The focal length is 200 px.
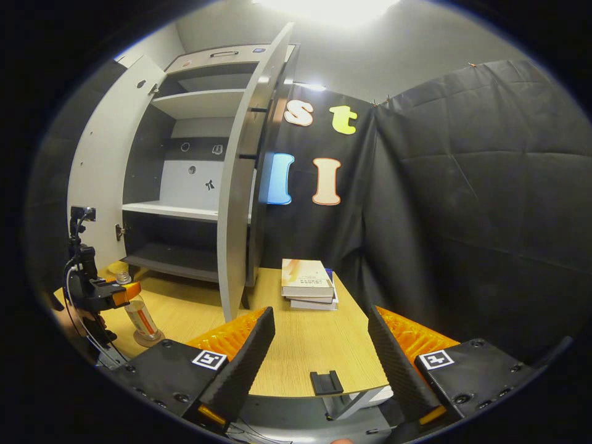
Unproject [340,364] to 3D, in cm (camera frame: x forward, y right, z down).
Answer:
(37.9, 10.0, 42.8)

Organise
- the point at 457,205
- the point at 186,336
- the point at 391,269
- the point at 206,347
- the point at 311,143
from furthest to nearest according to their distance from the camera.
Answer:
the point at 311,143 > the point at 391,269 > the point at 457,205 > the point at 186,336 > the point at 206,347

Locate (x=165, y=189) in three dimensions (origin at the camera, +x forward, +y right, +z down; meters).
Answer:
(0.728, -0.591, -0.167)

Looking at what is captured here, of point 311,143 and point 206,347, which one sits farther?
point 311,143

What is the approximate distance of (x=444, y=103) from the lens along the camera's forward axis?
549mm

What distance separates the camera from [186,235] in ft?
2.57

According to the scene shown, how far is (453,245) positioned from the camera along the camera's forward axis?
57.0 centimetres

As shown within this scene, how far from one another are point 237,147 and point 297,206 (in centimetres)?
78.4

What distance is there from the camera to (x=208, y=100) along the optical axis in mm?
511

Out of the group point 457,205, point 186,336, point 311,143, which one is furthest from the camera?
point 311,143

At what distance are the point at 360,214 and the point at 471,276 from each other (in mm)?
762

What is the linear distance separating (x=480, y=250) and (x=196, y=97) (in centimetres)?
115.4

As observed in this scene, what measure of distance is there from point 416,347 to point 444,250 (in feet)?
2.49

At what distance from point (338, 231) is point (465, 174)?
77.8 cm

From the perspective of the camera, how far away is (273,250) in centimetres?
103.9

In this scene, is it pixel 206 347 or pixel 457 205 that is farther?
pixel 457 205

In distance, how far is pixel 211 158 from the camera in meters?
0.72

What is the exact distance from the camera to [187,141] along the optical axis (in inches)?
27.33

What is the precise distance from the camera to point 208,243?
32.34 inches

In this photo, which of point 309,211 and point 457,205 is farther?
point 309,211

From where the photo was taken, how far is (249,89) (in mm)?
254

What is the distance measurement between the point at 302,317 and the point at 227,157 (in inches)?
23.25

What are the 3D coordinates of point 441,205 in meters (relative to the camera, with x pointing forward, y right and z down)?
(0.638, 0.589, -0.084)
